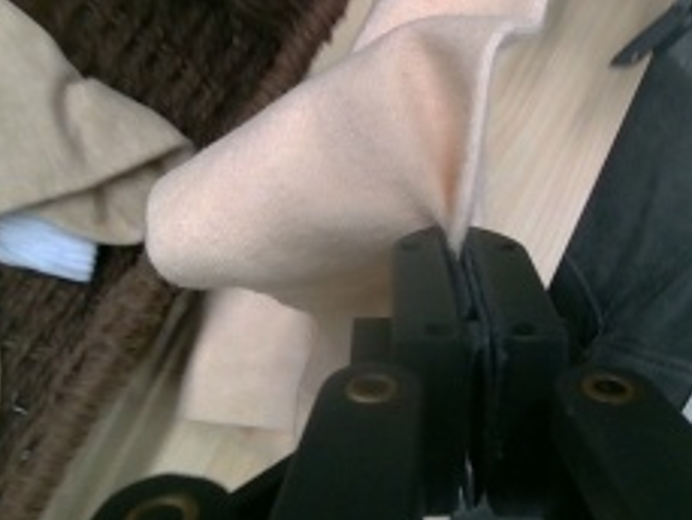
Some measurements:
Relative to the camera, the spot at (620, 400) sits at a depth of 67 millimeters.
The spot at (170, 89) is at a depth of 283 millimeters.
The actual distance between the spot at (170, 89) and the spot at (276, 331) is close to 115 millimeters.
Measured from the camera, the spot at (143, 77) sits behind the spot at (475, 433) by 198 millimeters.
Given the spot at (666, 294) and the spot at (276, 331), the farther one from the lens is the spot at (666, 294).
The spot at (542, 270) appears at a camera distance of 328 millimeters.
